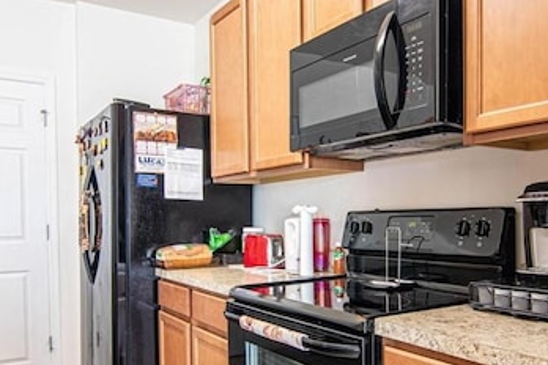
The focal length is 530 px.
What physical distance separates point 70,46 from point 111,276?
169 cm

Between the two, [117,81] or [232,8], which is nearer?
[232,8]

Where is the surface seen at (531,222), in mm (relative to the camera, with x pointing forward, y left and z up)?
(1488, -744, -117)

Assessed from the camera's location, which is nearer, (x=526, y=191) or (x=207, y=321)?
(x=526, y=191)

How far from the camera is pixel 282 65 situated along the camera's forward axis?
89.0 inches

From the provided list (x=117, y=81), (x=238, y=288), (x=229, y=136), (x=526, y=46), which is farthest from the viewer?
(x=117, y=81)

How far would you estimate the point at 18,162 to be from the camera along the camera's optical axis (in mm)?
3423

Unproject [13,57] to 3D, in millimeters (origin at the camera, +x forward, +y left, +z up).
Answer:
(3458, 1610, 763)

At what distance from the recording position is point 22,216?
11.2 feet

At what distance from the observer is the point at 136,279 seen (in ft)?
8.62

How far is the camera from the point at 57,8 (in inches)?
141

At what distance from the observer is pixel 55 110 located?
3.53 metres

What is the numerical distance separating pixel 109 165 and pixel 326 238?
3.81 ft

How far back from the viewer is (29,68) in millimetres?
3500

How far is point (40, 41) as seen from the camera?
3.54 meters

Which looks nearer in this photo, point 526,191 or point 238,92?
point 526,191

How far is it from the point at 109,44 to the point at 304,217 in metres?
2.09

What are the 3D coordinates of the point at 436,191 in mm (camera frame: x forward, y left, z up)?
(1932, -604, -35)

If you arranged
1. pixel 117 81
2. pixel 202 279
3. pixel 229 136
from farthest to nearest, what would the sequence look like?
pixel 117 81, pixel 229 136, pixel 202 279

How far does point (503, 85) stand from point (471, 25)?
0.20m

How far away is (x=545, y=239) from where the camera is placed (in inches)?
56.9

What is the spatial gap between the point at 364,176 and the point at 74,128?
2.12 m

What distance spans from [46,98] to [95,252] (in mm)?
1177
